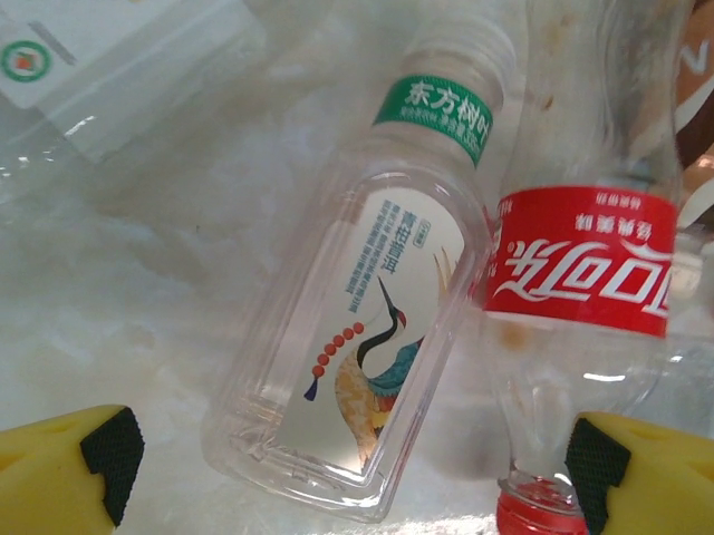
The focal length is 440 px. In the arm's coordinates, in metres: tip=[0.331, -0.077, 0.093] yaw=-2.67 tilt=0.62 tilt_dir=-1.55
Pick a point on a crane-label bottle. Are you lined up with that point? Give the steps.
Crane-label bottle: pixel (368, 334)
Spot straight below the gripper: (328, 409)
Gap right in the image ≈ 0.011 m
Gap up in the image ≈ 0.019 m
Image right, in the arm's axes = (cos(yaw), sin(yaw)) = (cos(-2.67), sin(-2.67)) = (-0.891, -0.454)
Image up, in the arm's axes = (-sin(yaw), cos(yaw)) = (0.454, -0.891)
Move = gap right × image right + gap up × image up = 0.011 × (-0.891, -0.454) + 0.019 × (0.454, -0.891) = (-0.001, -0.022) m
New position = tip + move = (0.331, -0.077) + (-0.001, -0.022) = (0.330, -0.099) m
Distance to move = √((-0.001)² + (-0.022)²) = 0.022 m
Lined up (within 0.02 m)? 0.022 ≥ 0.02, so no
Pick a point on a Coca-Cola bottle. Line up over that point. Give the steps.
Coca-Cola bottle: pixel (580, 273)
Spot straight below the gripper: (328, 409)
Gap right in the image ≈ 0.087 m
Gap up in the image ≈ 0.039 m
Image right, in the arm's axes = (cos(yaw), sin(yaw)) = (cos(-2.67), sin(-2.67)) = (-0.891, -0.454)
Image up, in the arm's axes = (-sin(yaw), cos(yaw)) = (0.454, -0.891)
Move = gap right × image right + gap up × image up = 0.087 × (-0.891, -0.454) + 0.039 × (0.454, -0.891) = (-0.060, -0.074) m
New position = tip + move = (0.331, -0.077) + (-0.060, -0.074) = (0.271, -0.151) m
Distance to move = √((-0.060)² + (-0.074)²) = 0.095 m
Lined up to begin with (within 0.02 m)? 0.095 ≥ 0.02, so no
